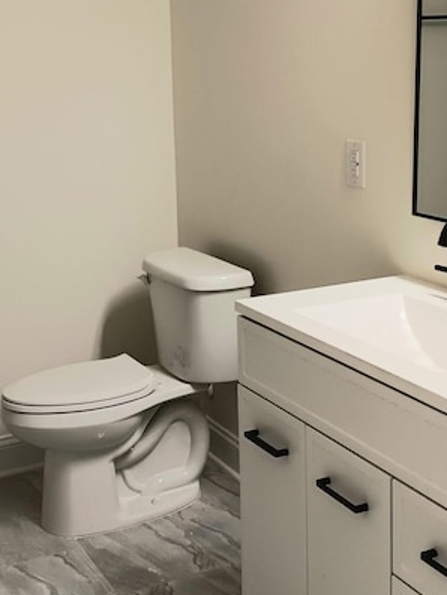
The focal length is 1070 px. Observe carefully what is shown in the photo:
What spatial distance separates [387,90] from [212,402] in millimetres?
1399

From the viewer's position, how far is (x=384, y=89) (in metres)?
2.44

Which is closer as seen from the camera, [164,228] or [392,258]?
[392,258]

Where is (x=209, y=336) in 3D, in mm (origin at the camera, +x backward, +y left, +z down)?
(-2983, 39, 107)

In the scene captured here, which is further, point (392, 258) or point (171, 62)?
point (171, 62)

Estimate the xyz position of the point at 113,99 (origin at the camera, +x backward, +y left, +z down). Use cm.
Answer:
(-337, 35, -63)

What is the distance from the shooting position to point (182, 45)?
11.0ft

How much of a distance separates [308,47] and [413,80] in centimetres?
44

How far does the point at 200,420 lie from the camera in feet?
10.6

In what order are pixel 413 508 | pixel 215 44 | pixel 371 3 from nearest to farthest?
pixel 413 508 < pixel 371 3 < pixel 215 44

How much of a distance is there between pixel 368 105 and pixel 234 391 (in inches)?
46.4

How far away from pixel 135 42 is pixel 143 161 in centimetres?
38

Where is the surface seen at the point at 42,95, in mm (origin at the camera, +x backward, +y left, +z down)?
(-3262, 553, -620)

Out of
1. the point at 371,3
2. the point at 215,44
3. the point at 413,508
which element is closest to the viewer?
the point at 413,508

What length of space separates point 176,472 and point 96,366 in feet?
1.31

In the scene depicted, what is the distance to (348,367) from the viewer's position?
185 cm

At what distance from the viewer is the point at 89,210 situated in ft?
11.2

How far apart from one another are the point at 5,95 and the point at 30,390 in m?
0.92

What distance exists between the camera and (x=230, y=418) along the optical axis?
11.1ft

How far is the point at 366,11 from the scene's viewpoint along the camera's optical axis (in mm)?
2458

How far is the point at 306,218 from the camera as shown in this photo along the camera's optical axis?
280cm

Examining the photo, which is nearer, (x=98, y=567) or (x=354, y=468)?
(x=354, y=468)

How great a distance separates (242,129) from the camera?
3.06 meters
